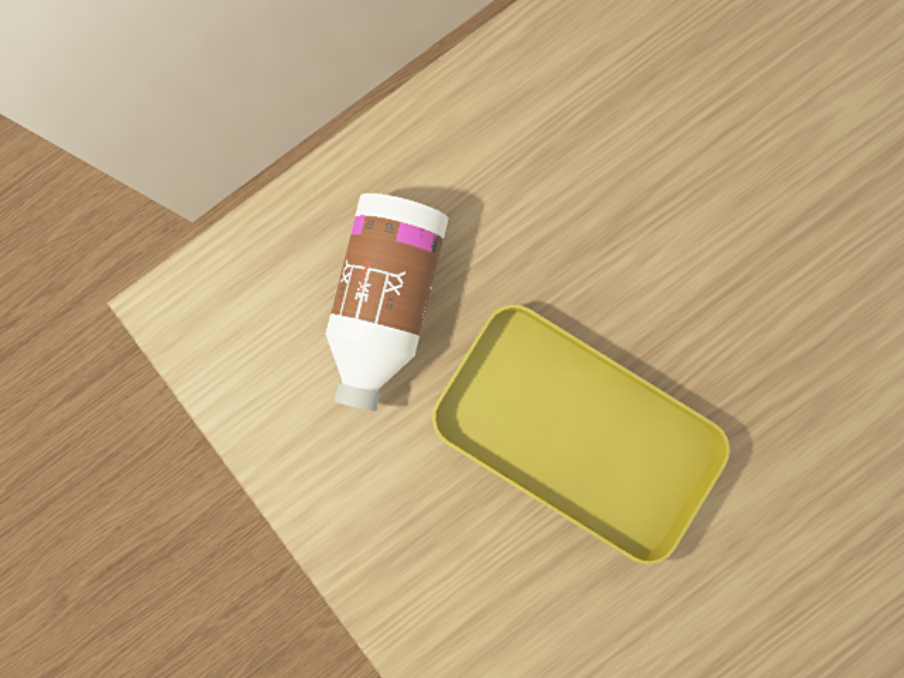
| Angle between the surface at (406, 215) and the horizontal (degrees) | 10 degrees |
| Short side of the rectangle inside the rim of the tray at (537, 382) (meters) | 0.11 meters |
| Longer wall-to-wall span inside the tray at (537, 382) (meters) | 0.19 meters |
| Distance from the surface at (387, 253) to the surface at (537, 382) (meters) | 0.15 meters |
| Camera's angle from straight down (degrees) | 2 degrees |
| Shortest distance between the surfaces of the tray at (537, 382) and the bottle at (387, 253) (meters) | 0.03 meters |
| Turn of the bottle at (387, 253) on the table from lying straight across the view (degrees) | 76 degrees |
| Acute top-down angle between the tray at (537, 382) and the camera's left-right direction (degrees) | 32 degrees |
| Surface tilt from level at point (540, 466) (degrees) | 0 degrees |
